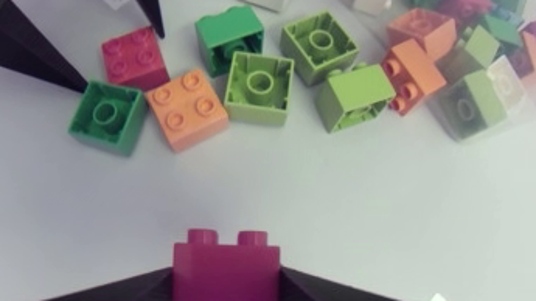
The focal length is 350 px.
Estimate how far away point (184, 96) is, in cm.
17.3
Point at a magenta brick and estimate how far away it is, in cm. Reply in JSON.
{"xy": [230, 258], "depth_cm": 9.6}
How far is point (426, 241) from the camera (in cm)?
17.2
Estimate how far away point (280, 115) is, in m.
0.171
